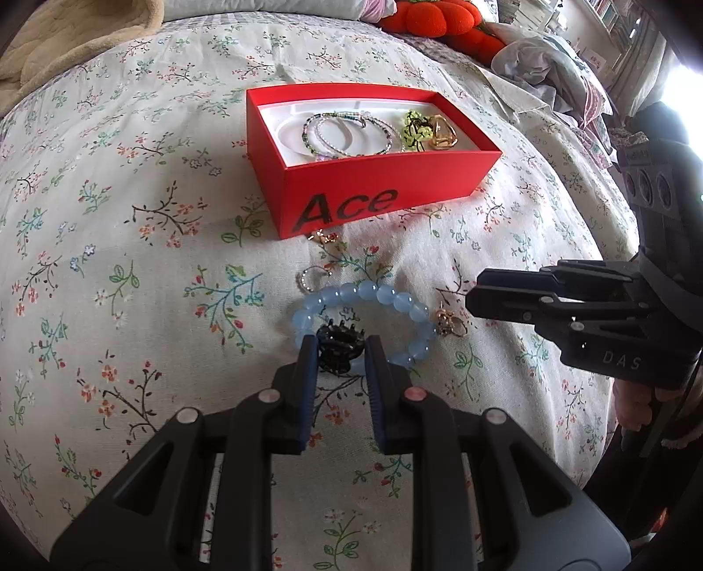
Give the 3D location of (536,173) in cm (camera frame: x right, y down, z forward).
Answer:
(28.7, -15.0, 29.6)

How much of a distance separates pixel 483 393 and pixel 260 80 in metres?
0.395

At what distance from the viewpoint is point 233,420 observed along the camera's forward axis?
6.6 cm

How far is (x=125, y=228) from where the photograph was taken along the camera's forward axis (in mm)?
131

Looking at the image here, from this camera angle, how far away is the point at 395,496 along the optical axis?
0.103 meters

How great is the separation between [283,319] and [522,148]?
43.6cm

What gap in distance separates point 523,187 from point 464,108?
7.26 inches

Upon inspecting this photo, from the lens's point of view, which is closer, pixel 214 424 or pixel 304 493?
pixel 214 424

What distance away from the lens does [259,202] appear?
172 mm

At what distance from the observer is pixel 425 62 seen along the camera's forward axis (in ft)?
1.238

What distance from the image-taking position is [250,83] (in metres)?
0.259

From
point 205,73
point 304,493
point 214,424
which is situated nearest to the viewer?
point 214,424

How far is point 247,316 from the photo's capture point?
13.8 cm

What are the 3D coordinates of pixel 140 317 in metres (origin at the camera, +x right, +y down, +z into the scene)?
(-0.111, 0.023, 0.119)

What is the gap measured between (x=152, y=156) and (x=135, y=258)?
0.099 meters

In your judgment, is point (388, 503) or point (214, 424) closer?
point (214, 424)

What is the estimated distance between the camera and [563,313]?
88 mm

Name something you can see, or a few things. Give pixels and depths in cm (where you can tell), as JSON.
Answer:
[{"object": "blue bead bracelet", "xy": [374, 291]}, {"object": "gold charm", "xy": [323, 237], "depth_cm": 17.1}, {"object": "gold ring", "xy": [441, 131]}, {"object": "small silver ring", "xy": [307, 281]}]
